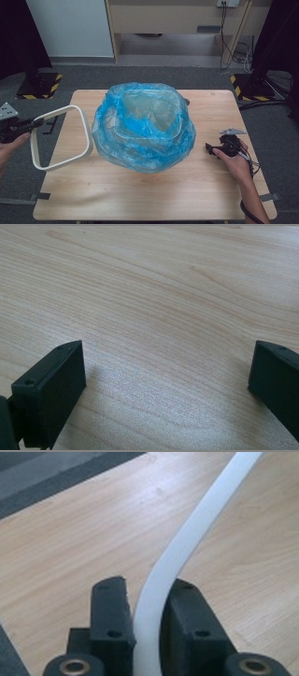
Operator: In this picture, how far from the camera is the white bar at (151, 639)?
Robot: 8.8 cm
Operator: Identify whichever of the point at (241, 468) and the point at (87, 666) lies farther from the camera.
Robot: the point at (241, 468)
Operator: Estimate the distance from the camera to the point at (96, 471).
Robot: 157.6 cm
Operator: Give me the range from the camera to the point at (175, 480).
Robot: 49.9 cm
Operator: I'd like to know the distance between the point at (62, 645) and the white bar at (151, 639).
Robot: 25.7 cm
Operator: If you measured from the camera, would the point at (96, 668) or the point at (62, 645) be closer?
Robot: the point at (96, 668)
